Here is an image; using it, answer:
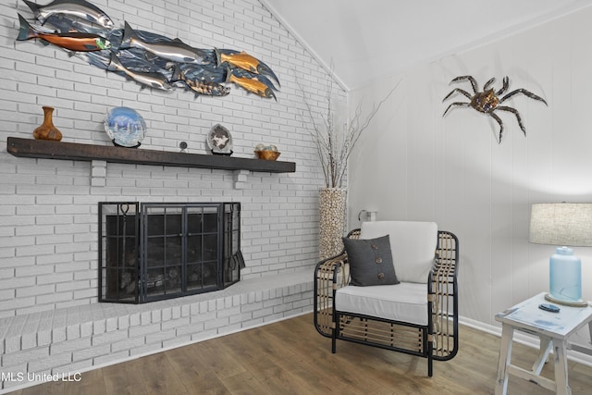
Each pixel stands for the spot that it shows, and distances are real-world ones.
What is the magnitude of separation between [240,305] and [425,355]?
4.99 feet

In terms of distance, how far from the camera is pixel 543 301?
7.16 feet

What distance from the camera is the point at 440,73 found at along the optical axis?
3.26 m

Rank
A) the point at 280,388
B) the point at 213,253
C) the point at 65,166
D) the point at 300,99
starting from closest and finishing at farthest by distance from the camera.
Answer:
the point at 280,388, the point at 65,166, the point at 213,253, the point at 300,99

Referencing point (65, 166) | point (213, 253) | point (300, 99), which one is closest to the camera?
point (65, 166)

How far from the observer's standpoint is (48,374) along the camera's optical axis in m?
2.17

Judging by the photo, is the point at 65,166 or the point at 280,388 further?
the point at 65,166

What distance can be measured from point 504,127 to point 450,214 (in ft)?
2.82

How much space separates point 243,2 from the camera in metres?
3.51

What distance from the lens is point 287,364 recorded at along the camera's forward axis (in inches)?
92.2

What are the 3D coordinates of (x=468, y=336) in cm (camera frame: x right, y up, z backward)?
(140, -113, -277)

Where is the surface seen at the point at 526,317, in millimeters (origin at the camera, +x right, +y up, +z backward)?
(1275, -664, -1887)

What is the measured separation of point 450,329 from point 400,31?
2736 mm

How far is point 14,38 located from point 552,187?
401 centimetres

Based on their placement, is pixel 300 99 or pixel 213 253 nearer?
pixel 213 253

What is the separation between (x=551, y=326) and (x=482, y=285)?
1.19 metres

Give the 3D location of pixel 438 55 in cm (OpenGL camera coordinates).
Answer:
(136, 136, -326)

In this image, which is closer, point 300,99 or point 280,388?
point 280,388

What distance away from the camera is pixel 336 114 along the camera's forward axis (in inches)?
164

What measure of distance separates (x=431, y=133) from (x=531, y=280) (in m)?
1.52

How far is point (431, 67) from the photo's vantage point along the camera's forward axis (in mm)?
3328

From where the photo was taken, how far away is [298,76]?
3902 millimetres

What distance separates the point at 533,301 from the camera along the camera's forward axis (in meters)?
2.18
